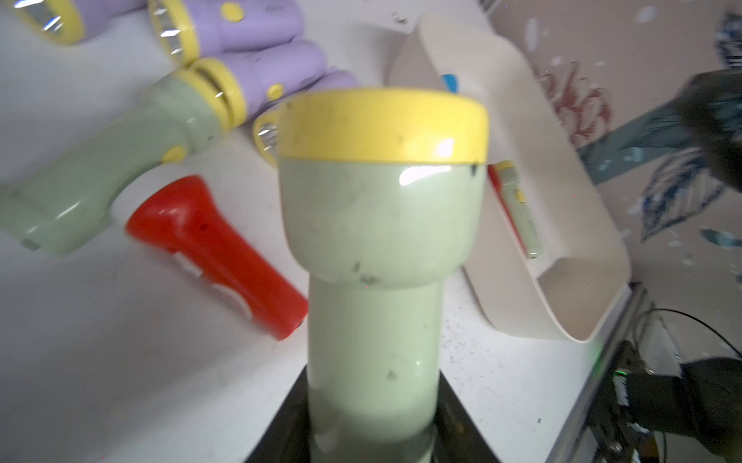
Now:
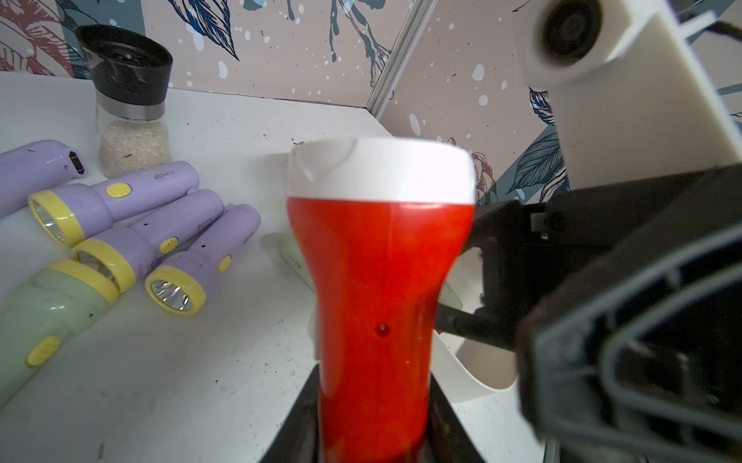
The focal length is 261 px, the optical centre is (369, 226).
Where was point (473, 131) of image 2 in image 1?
[610, 59]
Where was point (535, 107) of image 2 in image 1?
[720, 38]
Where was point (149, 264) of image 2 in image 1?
[258, 105]
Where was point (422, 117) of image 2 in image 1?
[545, 25]
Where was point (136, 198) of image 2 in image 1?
[247, 28]
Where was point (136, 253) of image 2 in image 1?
[250, 89]
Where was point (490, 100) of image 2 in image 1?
[656, 17]
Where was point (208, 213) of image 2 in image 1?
[312, 70]
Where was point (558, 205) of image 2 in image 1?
moved
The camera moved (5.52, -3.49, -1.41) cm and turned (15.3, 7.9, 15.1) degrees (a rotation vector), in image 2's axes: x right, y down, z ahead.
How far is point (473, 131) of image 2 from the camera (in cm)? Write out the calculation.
Match in image 1: (610, 59)
Lens distortion: small, but non-square pixels can throw off triangulation
Depth: about 67.5 cm
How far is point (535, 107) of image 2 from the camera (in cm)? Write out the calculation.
Match in image 1: (720, 38)
Lens distortion: small, but non-square pixels can throw off triangulation
Depth: about 57.7 cm
